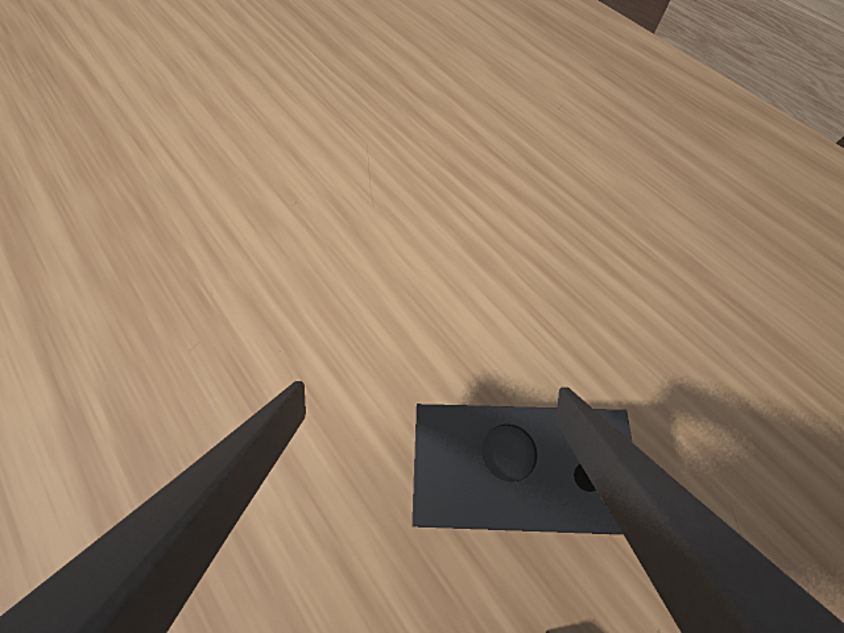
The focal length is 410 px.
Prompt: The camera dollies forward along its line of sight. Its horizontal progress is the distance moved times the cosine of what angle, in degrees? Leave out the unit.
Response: 67

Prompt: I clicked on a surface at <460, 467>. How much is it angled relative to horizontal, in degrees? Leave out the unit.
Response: 0

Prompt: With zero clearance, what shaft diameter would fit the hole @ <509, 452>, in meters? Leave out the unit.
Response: 0.02

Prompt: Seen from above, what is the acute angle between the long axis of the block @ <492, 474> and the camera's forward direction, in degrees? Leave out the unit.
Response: 86

